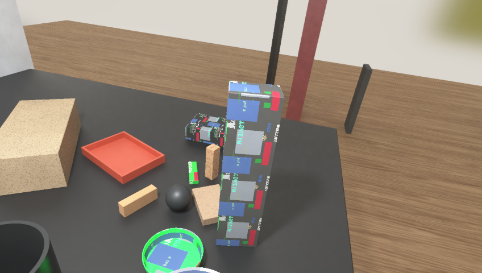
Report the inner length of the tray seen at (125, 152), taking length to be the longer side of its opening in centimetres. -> 11.4
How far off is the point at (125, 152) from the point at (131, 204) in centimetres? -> 15.5
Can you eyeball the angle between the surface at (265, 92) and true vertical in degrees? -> 89
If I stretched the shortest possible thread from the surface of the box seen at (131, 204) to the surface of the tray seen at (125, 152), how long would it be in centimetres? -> 5.2
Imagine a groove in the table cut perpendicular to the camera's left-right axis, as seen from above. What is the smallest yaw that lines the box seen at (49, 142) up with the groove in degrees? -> 24
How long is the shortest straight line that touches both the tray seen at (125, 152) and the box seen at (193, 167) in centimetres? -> 4.3
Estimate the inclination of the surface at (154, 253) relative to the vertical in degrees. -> 90
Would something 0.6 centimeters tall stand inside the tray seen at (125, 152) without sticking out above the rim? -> Yes.
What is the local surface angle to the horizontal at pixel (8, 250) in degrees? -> 90
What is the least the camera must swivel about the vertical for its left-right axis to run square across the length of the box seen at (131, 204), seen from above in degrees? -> 35
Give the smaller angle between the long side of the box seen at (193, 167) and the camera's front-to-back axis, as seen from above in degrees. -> 15
